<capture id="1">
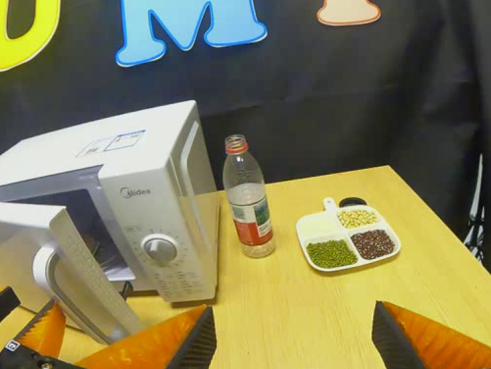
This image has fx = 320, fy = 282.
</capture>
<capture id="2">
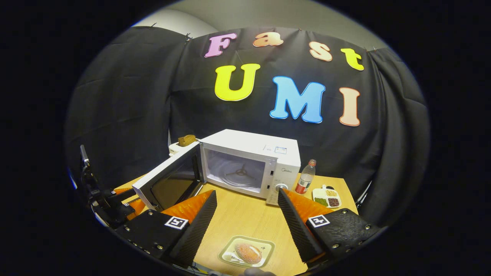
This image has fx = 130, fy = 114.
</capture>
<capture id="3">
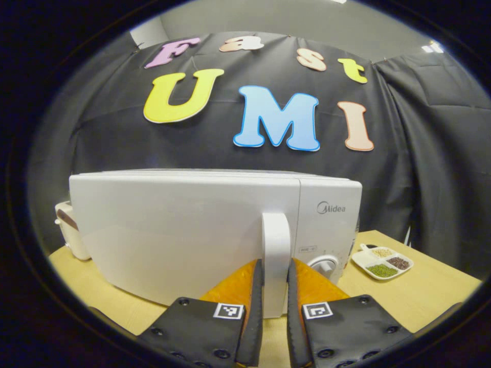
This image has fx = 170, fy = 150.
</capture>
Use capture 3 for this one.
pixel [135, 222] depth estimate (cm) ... 16.3
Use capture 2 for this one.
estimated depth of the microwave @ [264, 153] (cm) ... 41.7
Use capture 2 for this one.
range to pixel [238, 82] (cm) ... 74.7
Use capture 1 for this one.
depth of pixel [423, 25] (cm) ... 57.2
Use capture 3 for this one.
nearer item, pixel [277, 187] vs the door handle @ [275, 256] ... door handle @ [275, 256]
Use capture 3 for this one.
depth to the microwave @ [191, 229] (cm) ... 15.6
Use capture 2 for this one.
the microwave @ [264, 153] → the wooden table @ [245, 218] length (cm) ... 29.0
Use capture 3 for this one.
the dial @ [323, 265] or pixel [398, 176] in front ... dial @ [323, 265]
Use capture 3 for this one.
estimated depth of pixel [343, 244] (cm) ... 15.4
